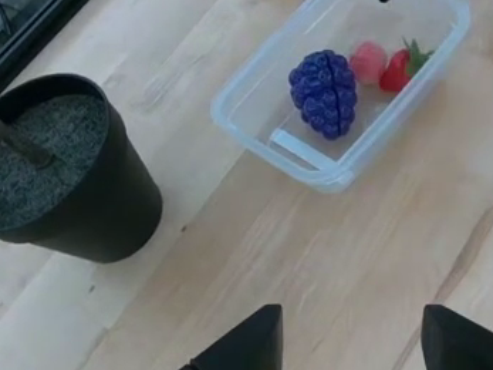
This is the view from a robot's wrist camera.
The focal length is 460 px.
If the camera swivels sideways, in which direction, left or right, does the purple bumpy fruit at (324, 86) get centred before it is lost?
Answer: Right.
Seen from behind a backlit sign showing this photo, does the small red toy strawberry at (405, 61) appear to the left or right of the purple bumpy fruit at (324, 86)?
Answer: Left.
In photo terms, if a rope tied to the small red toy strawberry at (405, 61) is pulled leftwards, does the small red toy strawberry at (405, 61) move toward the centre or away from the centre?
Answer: Toward the centre.
